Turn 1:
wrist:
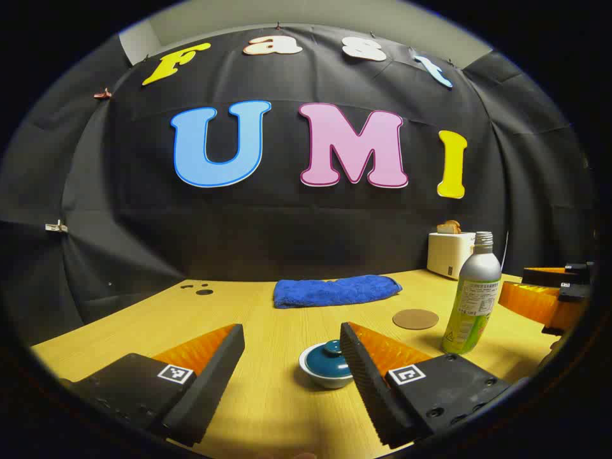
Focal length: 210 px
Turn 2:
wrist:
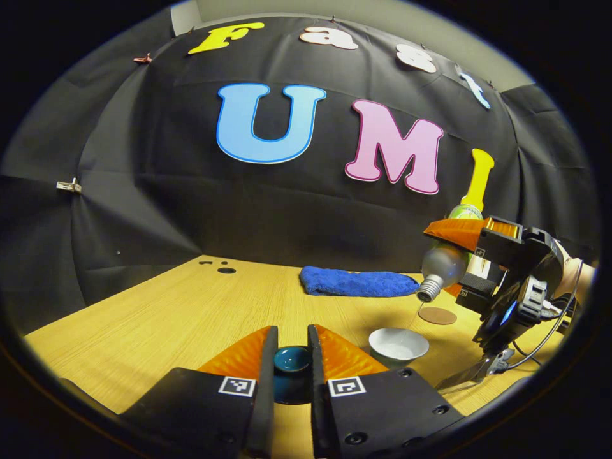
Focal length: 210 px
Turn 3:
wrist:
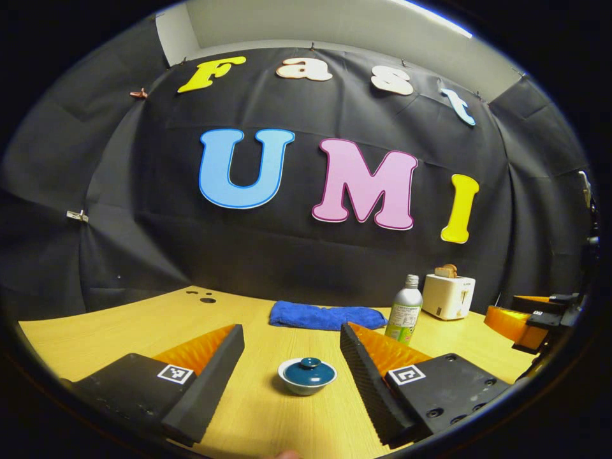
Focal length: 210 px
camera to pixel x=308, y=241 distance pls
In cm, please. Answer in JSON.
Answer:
{"estimate_cm": 66.5}
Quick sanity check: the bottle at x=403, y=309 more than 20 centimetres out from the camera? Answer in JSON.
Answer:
{"estimate": true}
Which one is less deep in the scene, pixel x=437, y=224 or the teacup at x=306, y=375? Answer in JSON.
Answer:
{"estimate": "teacup at x=306, y=375"}
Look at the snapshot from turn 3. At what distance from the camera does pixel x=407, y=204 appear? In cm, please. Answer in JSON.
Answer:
{"estimate_cm": 65.8}
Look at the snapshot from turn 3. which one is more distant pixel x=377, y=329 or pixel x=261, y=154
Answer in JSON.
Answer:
{"estimate": "pixel x=261, y=154"}
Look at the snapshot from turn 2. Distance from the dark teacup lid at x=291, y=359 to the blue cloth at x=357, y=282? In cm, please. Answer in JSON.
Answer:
{"estimate_cm": 43.9}
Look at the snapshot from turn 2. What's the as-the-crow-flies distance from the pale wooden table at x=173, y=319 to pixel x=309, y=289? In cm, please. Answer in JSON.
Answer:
{"estimate_cm": 31.1}
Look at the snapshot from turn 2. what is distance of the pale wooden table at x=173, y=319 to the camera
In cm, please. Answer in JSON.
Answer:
{"estimate_cm": 23.8}
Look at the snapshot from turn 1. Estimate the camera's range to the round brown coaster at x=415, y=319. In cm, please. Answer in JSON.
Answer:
{"estimate_cm": 32.0}
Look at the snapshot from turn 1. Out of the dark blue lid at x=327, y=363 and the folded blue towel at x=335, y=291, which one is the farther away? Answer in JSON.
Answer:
{"estimate": "folded blue towel"}
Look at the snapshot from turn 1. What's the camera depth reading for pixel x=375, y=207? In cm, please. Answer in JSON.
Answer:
{"estimate_cm": 63.2}
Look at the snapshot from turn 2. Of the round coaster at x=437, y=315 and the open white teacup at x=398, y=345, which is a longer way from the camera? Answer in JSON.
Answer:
{"estimate": "round coaster"}
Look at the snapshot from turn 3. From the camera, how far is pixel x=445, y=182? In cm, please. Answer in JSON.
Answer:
{"estimate_cm": 66.1}
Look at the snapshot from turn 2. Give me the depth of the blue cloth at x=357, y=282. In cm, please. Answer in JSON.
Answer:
{"estimate_cm": 50.3}
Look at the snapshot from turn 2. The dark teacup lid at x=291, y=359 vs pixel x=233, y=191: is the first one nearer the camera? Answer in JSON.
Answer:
{"estimate": true}
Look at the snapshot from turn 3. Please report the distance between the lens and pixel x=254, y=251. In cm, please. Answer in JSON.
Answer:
{"estimate_cm": 66.6}
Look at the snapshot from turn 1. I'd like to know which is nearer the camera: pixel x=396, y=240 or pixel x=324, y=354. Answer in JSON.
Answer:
{"estimate": "pixel x=324, y=354"}
